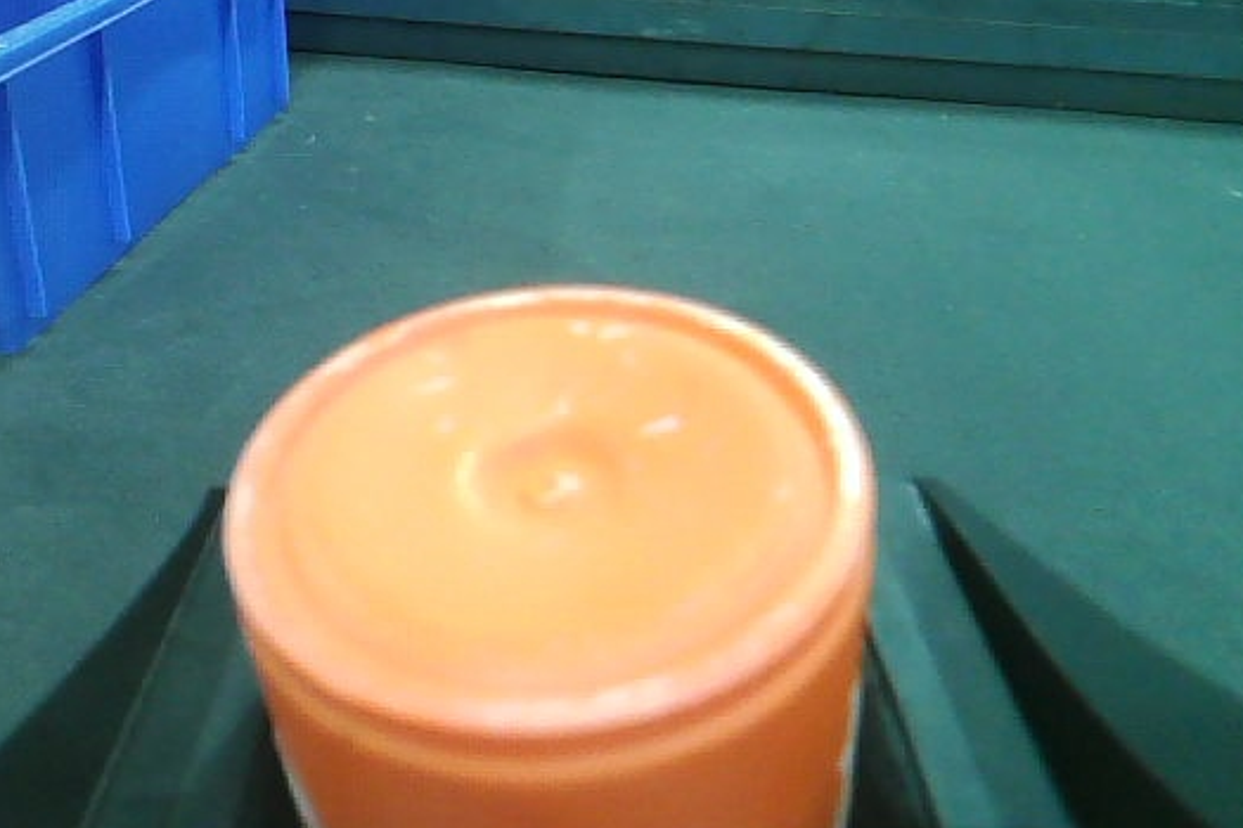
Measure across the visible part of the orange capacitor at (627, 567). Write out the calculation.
Actual size ≈ 4.5 cm
Endpoints: (226, 567), (874, 567)
Apparent size = 874 - 226 = 648 px
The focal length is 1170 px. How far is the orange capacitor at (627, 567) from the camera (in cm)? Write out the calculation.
Distance = focal length · actual size / apparent size = 1170 · 4.5 / 648 = 8.1 cm
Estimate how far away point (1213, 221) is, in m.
0.862
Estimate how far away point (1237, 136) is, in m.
1.028
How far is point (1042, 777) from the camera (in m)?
0.075
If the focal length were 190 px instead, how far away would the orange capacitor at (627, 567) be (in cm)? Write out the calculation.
Distance = focal length · actual size / apparent size = 190 · 4.5 / 648 = 1.3 cm
